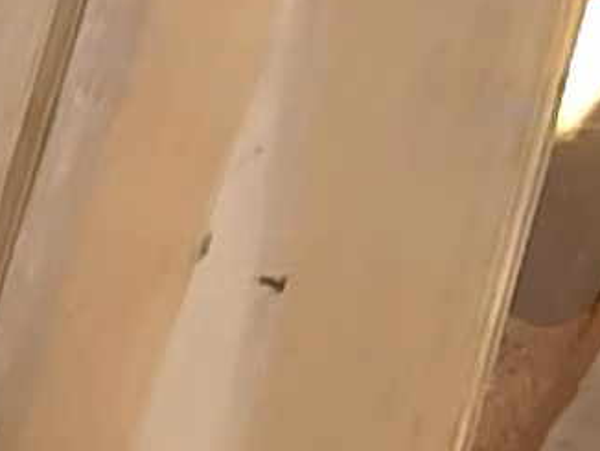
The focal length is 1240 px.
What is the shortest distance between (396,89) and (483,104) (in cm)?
5.3

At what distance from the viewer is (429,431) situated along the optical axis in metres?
0.607

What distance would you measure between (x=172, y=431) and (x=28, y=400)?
8.4cm

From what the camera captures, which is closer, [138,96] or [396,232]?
[396,232]

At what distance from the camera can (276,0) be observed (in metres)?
0.665

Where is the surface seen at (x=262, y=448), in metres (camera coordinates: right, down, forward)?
(-0.021, 0.122, 0.678)

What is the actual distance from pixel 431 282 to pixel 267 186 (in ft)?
0.406

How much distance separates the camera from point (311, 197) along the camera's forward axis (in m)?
0.670

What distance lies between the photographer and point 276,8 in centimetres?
66.4

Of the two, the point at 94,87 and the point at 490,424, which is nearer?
the point at 94,87

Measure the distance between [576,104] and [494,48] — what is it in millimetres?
277

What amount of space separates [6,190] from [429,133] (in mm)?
278

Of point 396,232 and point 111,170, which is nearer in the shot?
point 396,232

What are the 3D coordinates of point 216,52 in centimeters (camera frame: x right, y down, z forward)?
(-4.6, -9.4, 68.0)

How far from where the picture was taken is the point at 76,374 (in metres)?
0.706

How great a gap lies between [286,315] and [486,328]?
136 millimetres

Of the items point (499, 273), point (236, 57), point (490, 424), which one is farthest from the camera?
point (490, 424)

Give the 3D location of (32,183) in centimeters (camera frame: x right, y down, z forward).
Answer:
(-15.4, -2.4, 72.5)

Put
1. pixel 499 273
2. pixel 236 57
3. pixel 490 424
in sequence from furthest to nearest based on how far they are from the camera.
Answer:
pixel 490 424, pixel 236 57, pixel 499 273

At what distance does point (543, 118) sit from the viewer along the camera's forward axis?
557mm

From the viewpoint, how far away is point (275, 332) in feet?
2.255

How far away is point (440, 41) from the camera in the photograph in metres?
0.581

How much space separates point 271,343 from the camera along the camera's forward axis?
689 millimetres
